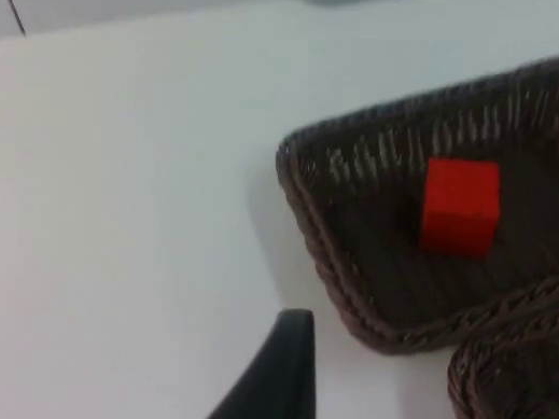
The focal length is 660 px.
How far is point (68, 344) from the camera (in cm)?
45.6
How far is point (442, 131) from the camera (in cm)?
53.4
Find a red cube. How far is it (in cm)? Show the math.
Location: (462, 187)
Endpoints: (456, 254), (466, 161)
Span in pixels = √((466 − 456)² + (254 − 161)²) = 94 px
Real span ≈ 6.8 cm
Distance from the camera = focal length × real span / span in pixels = 660 × 6.8 / 94 = 47.7 cm
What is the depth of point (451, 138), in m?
0.541
